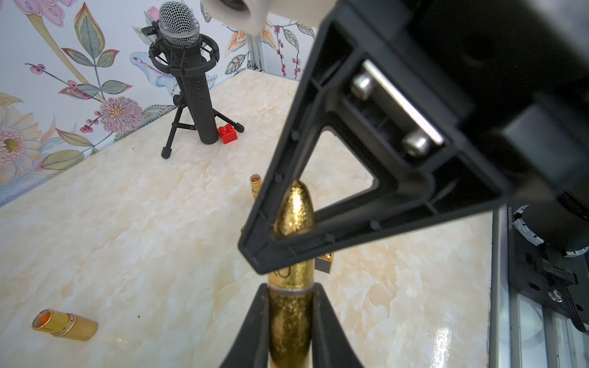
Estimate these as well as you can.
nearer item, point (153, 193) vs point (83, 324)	Point (83, 324)
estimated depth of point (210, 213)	33.8 centimeters
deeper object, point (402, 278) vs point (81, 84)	Point (81, 84)
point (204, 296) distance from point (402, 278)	24.9 centimeters
